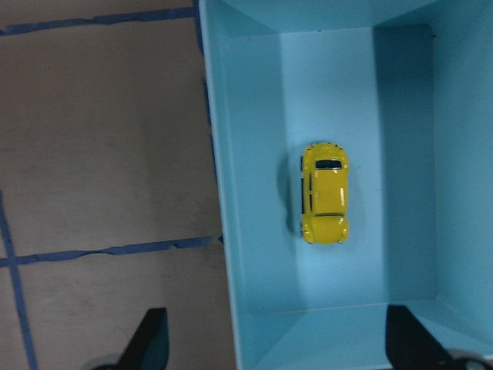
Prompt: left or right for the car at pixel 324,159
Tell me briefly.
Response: Confirmed: right.

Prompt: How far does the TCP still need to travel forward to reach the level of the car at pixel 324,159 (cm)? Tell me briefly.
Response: Looks like 19.7 centimeters.

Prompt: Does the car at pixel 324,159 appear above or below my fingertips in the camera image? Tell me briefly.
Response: The car at pixel 324,159 appears above the fingertips in the camera image.

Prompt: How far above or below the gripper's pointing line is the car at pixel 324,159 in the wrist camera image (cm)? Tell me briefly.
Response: About 6.5 centimeters up.

